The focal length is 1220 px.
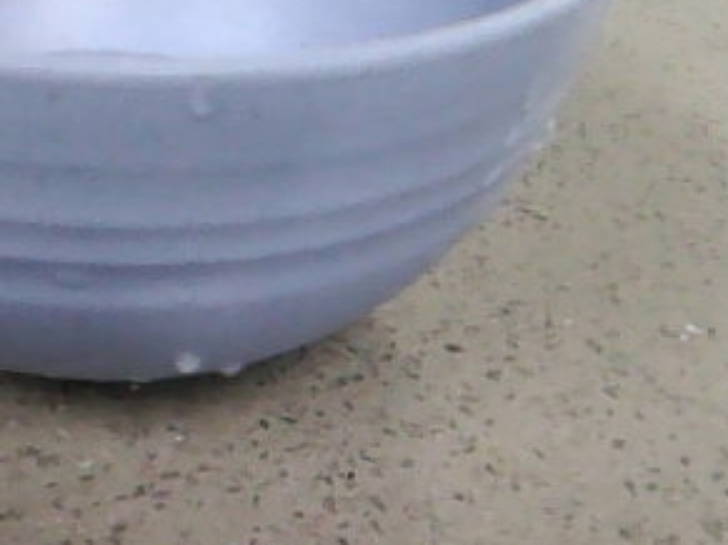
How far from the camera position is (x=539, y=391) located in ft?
0.685

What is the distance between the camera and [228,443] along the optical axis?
187 mm

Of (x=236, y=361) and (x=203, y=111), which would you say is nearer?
(x=203, y=111)

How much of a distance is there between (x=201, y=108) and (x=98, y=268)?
0.027 meters

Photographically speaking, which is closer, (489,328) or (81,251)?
(81,251)

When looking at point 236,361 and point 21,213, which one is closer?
point 21,213

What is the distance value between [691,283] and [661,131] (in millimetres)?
63

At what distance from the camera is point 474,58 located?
5.35 inches

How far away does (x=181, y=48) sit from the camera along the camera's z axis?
0.852 ft

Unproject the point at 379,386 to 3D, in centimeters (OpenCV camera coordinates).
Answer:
(0.2, 1.9, 20.3)

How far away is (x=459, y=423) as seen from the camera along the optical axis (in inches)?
7.83

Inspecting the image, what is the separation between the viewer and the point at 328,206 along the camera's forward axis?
0.141m

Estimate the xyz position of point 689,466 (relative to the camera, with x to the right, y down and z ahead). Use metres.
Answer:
(0.050, 0.030, 0.199)

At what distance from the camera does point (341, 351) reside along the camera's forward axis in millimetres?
209

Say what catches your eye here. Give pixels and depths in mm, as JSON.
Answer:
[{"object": "light-blue ridged bowl", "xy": [101, 68], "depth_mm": 117}]

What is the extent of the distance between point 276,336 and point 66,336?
1.13 inches

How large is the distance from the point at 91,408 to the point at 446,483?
0.184 ft

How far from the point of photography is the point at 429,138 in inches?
5.53
